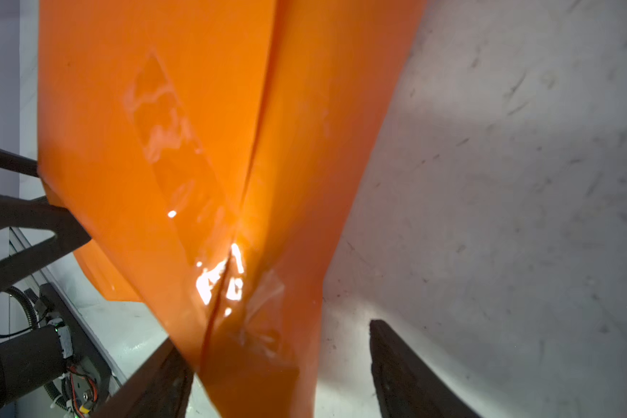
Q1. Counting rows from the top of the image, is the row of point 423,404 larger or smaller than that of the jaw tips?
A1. larger

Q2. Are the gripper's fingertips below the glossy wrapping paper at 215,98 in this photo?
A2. yes

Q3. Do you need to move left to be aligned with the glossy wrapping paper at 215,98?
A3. yes

